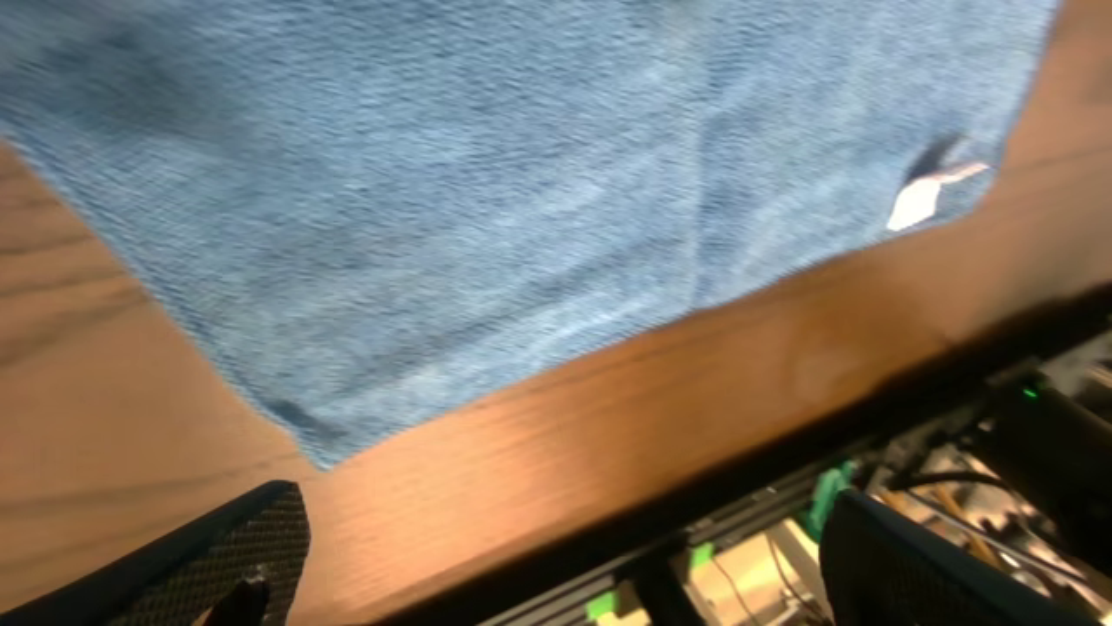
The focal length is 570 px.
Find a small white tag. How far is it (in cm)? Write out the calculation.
Pixel: (916, 200)
Endpoints: (887, 227), (960, 165)
Size in pixels = sqrt((960 - 887)^2 + (227 - 165)^2) = 96 px
Real size ≈ 3.9 cm
Depth = focal length * real size / size in pixels = 570 * 3.9 / 96 = 23.2 cm
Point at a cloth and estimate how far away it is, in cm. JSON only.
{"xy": [419, 192], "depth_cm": 14.2}
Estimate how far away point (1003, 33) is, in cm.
19.7
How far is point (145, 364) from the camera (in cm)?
14.2
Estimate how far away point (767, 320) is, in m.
0.244
